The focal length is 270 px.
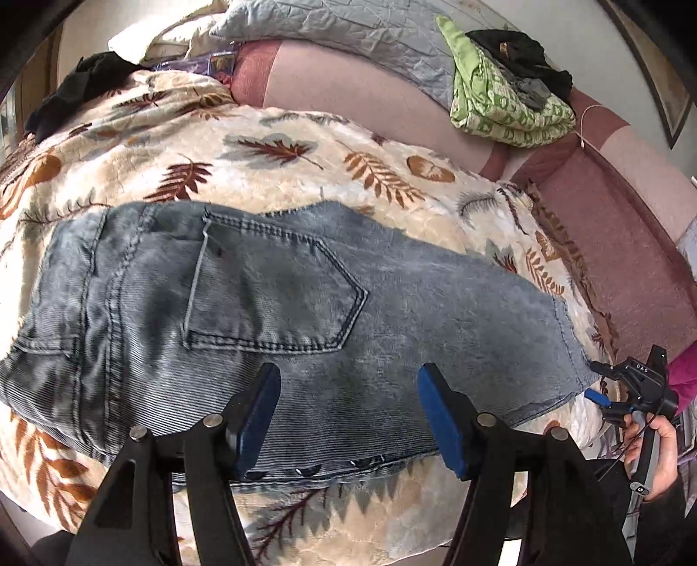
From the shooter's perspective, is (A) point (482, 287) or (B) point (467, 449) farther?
(A) point (482, 287)

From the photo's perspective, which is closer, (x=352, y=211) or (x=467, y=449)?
(x=467, y=449)

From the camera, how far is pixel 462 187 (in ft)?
1.653

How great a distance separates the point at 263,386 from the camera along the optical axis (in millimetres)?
91

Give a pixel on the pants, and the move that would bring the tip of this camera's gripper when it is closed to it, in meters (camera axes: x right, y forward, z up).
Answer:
(270, 314), offset (-0.049, 0.035, 0.025)

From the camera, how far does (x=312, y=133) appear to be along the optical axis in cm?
40.8

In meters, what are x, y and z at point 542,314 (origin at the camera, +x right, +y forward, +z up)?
(0.287, 0.319, -0.022)

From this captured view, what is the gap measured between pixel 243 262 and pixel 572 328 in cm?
49.1

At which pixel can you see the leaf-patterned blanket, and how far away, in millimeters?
(305, 174), 320 millimeters

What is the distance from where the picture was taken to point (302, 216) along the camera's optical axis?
248 mm

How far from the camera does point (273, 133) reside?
0.370 metres

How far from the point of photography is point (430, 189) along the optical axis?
42.9 centimetres

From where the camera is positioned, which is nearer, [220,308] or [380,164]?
[220,308]

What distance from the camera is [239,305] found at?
152 millimetres

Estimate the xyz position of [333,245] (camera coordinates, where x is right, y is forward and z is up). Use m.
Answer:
(-0.012, 0.238, 0.049)

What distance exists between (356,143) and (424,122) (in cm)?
25.2

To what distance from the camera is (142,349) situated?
11.2 centimetres

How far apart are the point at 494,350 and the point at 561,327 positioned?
8.20 inches

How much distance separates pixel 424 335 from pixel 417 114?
1.922ft
